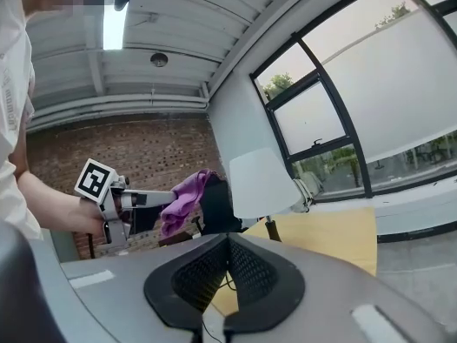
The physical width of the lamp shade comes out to 16.5 cm.
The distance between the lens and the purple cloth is 26.0 cm.
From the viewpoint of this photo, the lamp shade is 31.9 cm away.
